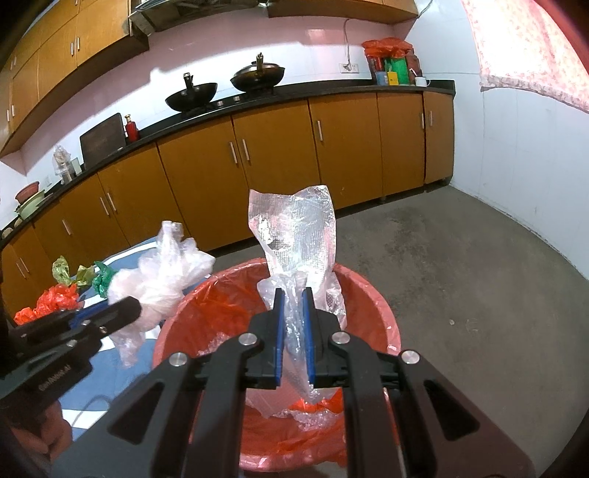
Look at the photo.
Which sits closer to the camera, the spot at <289, 198> or the spot at <431, 140>, in this frame? -> The spot at <289, 198>
Which is farther away in this picture, the spot at <452, 175> or the spot at <292, 372>? -> The spot at <452, 175>
Roughly how far is the spot at <452, 175> from the spot at <292, 372> in the actual scene? -> 189.4 centimeters
how far away is the spot at <219, 88> from the camera in this shot -> 122.1 centimeters
Could you check if the spot at <215, 314> is closer to the camera than 58 centimeters? -> Yes
What depth would a depth sensor at the camera report for the spot at <330, 371>? -> 6.6 centimeters
